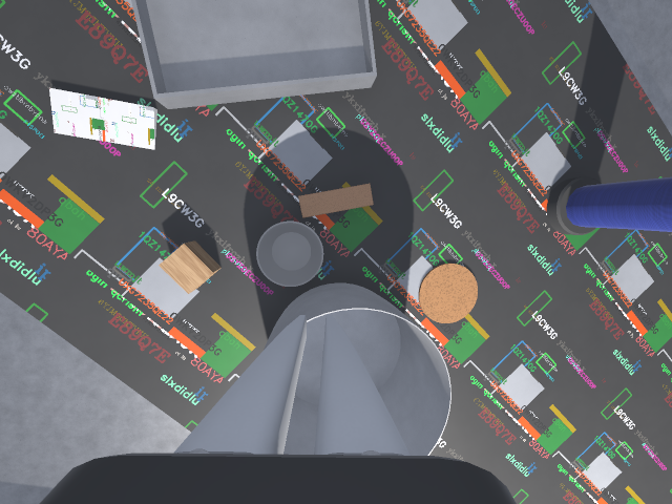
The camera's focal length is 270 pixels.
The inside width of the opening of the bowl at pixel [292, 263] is 84 mm.
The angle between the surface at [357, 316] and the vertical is 90°.
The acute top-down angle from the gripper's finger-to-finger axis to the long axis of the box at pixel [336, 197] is 11°.
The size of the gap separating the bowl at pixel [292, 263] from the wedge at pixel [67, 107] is 181 mm.
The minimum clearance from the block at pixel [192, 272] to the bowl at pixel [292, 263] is 58 mm.
